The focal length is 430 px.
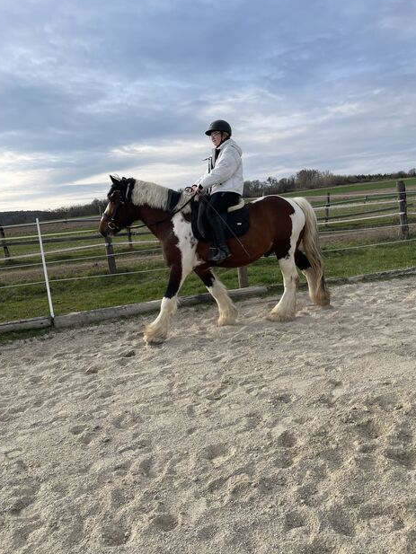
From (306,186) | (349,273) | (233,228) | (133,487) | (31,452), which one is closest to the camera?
(133,487)

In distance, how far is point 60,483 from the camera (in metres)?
2.68

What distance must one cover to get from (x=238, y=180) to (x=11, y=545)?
430 centimetres

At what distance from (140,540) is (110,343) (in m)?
3.49

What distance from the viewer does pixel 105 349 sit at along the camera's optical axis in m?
5.23

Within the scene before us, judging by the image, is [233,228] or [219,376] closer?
[219,376]

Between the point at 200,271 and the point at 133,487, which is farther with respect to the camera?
the point at 200,271

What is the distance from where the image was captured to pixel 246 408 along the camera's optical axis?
337 centimetres

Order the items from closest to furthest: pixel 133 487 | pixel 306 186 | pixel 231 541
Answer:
pixel 231 541 < pixel 133 487 < pixel 306 186

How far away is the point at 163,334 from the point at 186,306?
1638 millimetres

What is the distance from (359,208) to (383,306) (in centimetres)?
2190

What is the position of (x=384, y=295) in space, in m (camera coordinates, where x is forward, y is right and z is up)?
(6.47, 2.66, -0.28)

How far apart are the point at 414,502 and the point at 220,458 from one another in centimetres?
113

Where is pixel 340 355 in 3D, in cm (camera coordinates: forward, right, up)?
(424, 132, -77)

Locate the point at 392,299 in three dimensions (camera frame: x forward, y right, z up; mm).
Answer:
(6217, 2674, -325)

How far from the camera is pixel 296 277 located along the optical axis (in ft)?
19.4

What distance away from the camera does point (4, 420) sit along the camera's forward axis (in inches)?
142

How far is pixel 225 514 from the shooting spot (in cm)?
224

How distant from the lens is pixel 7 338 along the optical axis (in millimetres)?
6026

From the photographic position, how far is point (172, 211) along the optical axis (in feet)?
17.9

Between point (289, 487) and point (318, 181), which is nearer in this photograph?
point (289, 487)

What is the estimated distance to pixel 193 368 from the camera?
4357 mm

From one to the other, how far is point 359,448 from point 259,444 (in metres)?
0.63
